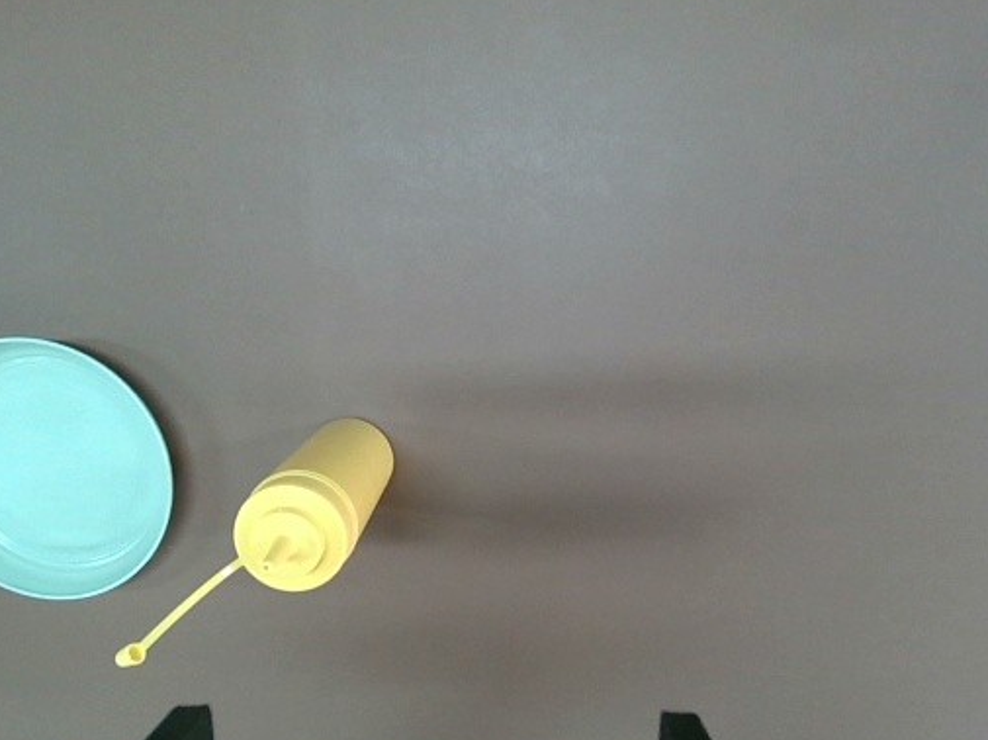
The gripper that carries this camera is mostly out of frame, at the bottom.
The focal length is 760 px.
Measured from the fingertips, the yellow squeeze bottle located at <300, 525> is twenty-four centimetres away.
